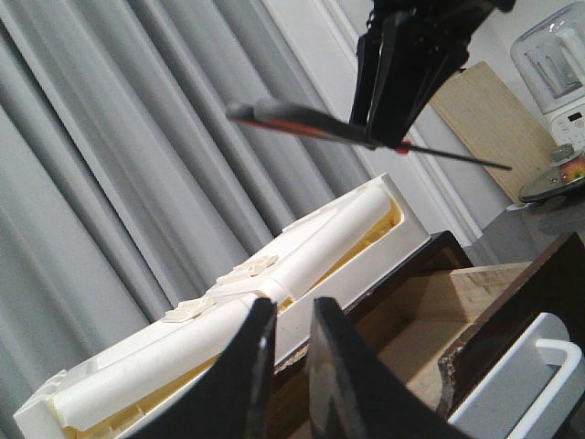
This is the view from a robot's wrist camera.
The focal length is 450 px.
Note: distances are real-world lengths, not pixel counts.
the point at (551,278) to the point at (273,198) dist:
74.4 cm
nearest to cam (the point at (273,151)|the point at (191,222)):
the point at (191,222)
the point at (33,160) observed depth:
79.2 cm
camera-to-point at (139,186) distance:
89.1 cm
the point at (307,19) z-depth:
119.4 cm
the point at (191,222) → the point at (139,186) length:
12.8 cm
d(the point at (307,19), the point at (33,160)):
75.4 cm
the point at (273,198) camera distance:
98.9 cm
